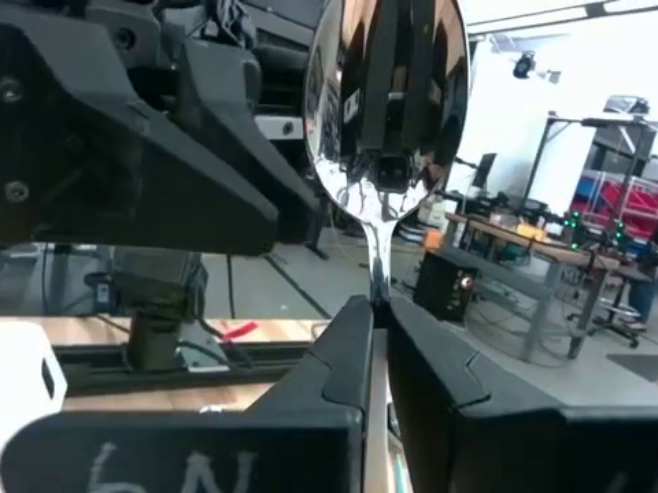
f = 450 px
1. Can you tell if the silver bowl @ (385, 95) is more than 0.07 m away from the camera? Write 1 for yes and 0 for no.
1
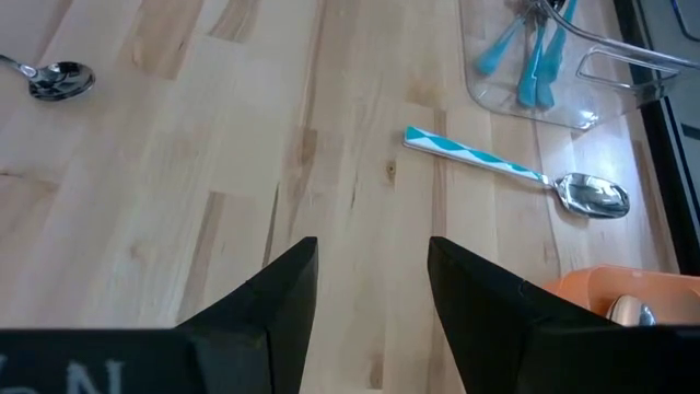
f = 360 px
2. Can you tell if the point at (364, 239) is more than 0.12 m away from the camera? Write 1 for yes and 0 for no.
1
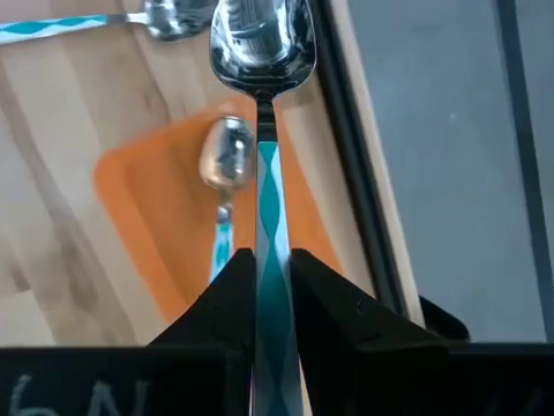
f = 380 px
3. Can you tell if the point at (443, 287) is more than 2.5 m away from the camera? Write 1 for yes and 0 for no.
0
